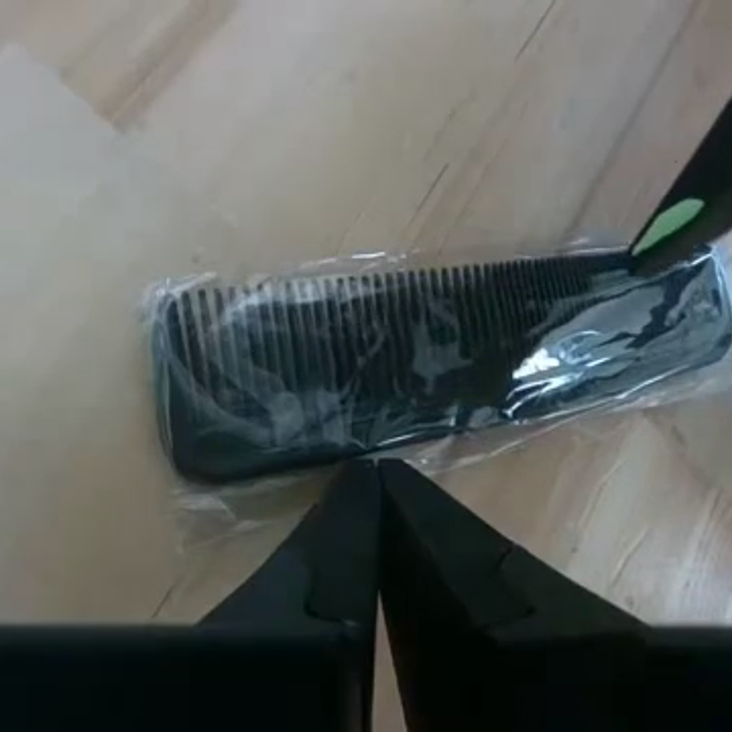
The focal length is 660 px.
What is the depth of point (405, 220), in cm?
11.4
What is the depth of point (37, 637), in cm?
3.4
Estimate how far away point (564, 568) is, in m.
0.119
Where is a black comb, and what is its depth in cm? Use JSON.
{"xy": [330, 367], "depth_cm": 10.2}
